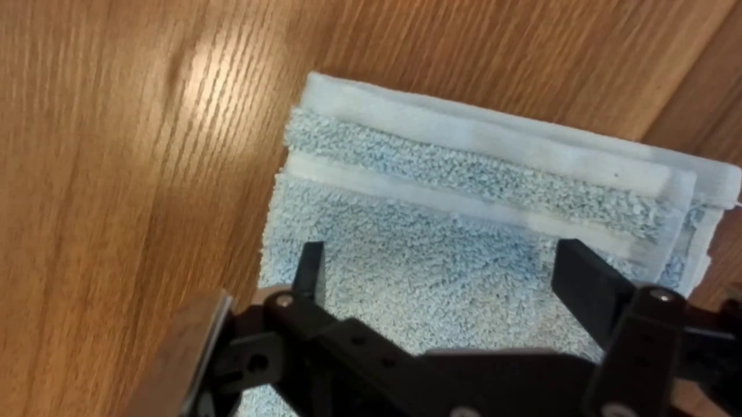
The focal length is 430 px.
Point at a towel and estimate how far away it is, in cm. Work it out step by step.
Location: (439, 187)
Opposite edges: (274, 193), (696, 285)
Apparent span = √((696 - 274)² + (285 - 193)²) = 432 px
Actual span ≈ 18.6 cm
Depth = focal length · actual span / apparent span = 430 · 18.6 / 432 = 18.5 cm
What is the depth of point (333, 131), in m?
0.171
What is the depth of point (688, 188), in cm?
16.8
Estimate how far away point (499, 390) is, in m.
0.083
